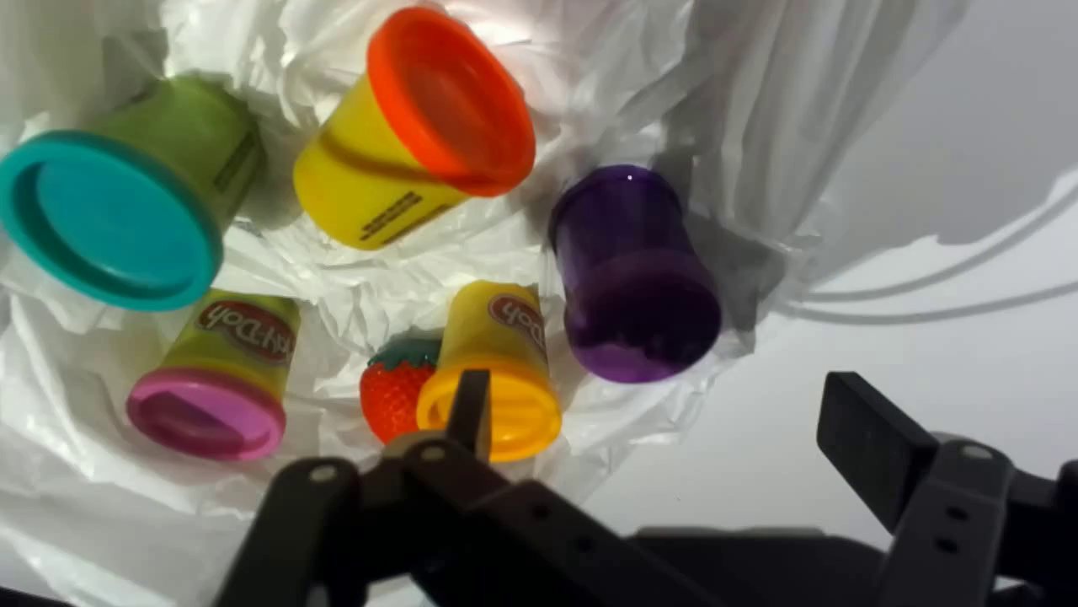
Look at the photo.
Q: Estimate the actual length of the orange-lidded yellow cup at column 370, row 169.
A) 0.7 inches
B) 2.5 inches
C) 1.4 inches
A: B
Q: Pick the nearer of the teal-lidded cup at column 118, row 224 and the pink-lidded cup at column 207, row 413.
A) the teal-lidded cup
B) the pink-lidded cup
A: A
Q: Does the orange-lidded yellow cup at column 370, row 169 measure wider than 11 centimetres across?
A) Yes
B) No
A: B
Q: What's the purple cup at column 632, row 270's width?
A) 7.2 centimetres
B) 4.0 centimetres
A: B
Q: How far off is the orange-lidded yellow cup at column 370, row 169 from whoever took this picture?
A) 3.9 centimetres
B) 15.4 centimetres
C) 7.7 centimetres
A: B
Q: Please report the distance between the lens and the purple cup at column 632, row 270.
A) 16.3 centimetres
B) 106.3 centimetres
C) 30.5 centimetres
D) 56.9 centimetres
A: A
